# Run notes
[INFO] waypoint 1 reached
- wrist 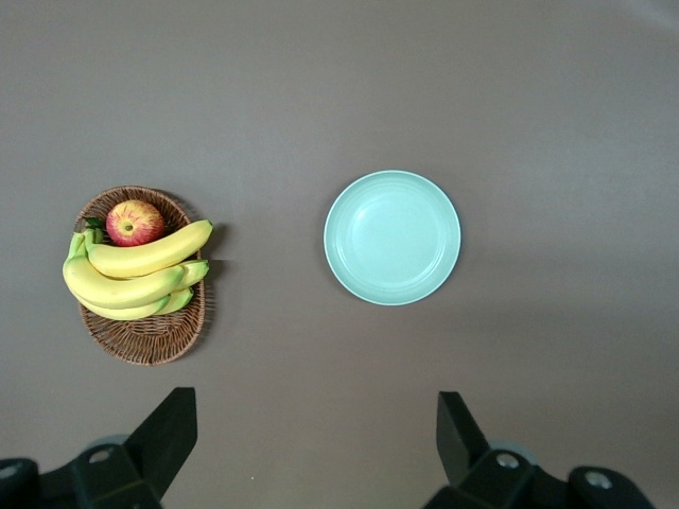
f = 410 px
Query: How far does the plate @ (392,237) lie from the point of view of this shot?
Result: It's about 62.4 cm away.
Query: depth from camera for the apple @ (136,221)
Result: 57.7 cm from the camera.
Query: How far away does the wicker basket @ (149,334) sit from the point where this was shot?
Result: 66.6 cm, roughly.
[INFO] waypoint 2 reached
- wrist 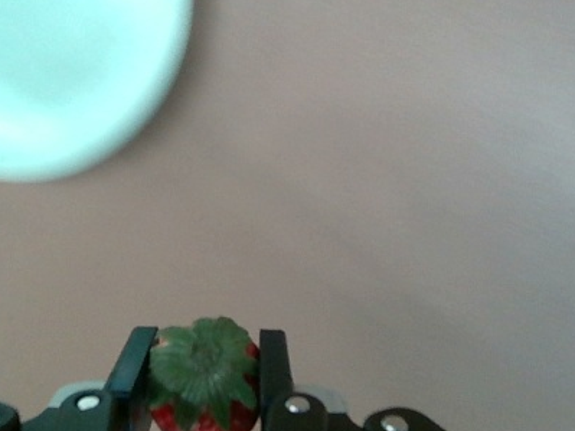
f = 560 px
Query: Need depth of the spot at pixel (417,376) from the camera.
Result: The depth is 33.5 cm.
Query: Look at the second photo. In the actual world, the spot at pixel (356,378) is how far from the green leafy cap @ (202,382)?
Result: Just about 21.1 cm.
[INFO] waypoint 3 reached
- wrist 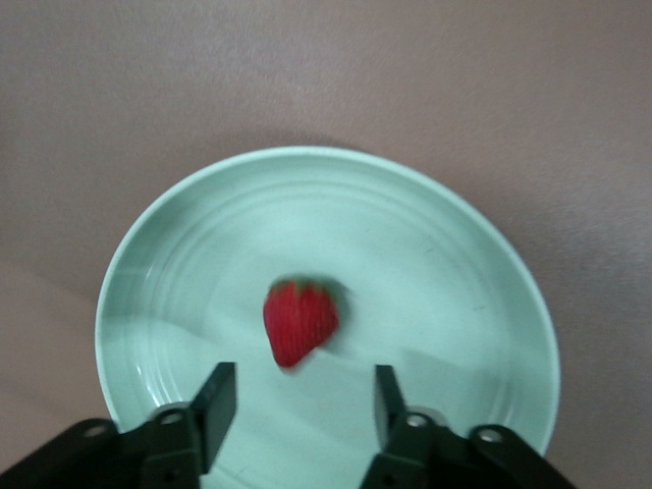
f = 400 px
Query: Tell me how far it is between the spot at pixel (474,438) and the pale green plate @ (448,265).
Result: Around 7.6 cm.
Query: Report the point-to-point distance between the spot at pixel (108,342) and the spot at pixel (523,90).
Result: Estimated: 20.9 cm.
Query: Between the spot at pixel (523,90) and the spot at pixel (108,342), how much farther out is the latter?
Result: My estimate is 2.9 cm.
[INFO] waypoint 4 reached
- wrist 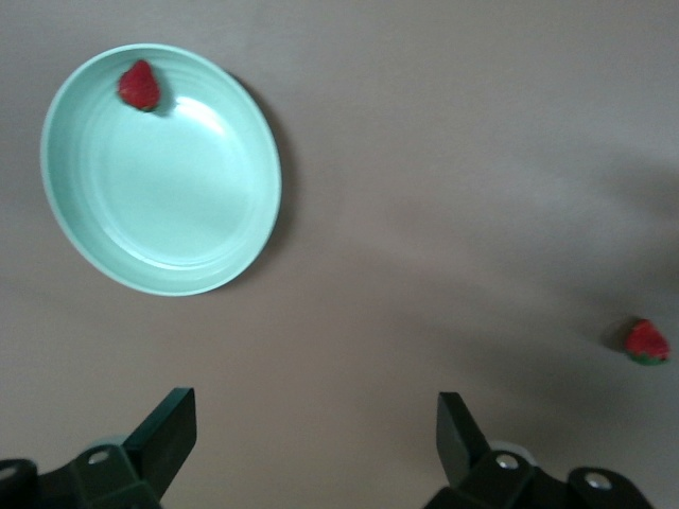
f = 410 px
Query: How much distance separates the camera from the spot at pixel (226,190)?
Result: 34.7 cm.
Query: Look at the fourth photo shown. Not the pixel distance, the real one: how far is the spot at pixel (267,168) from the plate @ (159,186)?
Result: My estimate is 10.0 cm.
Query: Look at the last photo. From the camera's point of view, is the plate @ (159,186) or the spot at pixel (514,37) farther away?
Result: The plate @ (159,186), by depth.
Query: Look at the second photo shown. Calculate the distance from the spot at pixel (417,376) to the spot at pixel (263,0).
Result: Roughly 22.5 cm.
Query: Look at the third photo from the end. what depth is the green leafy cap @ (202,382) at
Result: 14.2 cm, roughly.
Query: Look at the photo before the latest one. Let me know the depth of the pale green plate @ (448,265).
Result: The camera is 16.6 cm from the pale green plate @ (448,265).
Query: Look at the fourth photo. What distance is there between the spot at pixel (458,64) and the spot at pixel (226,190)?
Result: 21.0 cm or so.
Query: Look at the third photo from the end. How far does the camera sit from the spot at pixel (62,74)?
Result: It's about 27.9 cm away.
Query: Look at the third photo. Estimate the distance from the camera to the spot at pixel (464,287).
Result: 16.7 cm.
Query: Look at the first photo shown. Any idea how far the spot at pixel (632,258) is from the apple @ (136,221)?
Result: I get 72.6 cm.
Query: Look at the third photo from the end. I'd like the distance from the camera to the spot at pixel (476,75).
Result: The depth is 27.3 cm.
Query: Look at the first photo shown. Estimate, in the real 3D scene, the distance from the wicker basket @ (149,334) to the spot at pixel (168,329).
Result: I get 3.3 cm.
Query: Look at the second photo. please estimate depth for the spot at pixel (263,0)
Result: Around 26.5 cm.
